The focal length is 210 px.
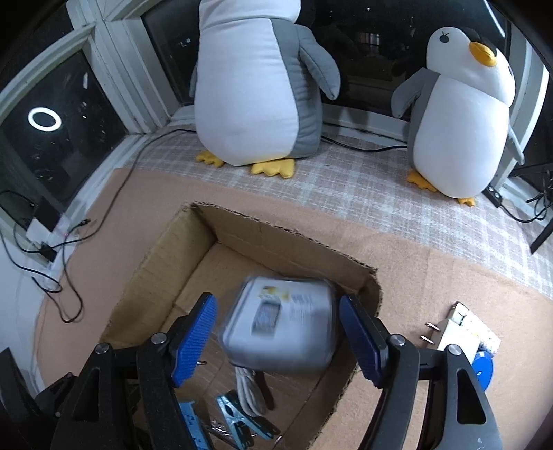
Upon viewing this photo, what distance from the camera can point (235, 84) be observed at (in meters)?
0.18

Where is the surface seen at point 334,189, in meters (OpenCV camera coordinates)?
(0.066, -0.058, 0.237)

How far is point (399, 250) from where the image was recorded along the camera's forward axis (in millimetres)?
186

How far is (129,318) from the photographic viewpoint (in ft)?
0.48

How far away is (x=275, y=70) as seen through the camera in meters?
0.17

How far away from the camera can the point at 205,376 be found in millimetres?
153

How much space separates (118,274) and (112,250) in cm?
5.1

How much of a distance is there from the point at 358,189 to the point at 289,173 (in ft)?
0.28

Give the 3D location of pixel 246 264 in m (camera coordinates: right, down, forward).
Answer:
(-0.029, 0.023, 0.199)

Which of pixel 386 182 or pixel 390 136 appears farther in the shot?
pixel 390 136

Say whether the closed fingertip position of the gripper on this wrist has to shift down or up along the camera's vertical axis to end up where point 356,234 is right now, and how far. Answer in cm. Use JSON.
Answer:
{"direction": "up", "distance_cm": 4.2}

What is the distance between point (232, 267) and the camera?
0.20m

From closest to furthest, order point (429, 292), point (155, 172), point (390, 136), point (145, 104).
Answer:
point (429, 292) → point (390, 136) → point (155, 172) → point (145, 104)

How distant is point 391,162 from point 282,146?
150 millimetres

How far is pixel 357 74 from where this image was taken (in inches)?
9.09

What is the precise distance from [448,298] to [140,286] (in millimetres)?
284

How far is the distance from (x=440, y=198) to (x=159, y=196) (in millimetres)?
392

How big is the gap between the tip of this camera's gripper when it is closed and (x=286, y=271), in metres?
0.05

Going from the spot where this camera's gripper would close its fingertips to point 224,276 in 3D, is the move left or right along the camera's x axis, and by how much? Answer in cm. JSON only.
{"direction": "left", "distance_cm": 5.1}

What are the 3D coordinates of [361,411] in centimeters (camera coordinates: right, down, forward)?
(6.8, 14.0, 12.2)

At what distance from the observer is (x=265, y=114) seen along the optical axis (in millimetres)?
203

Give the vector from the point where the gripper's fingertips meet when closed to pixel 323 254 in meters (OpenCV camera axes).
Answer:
(0.028, -0.027, 0.006)

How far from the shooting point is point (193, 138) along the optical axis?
35.6 centimetres

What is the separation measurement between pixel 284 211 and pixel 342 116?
0.637 feet

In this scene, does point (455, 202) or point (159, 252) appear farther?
point (455, 202)

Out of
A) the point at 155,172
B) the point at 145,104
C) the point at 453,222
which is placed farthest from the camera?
the point at 145,104

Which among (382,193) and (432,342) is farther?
(382,193)
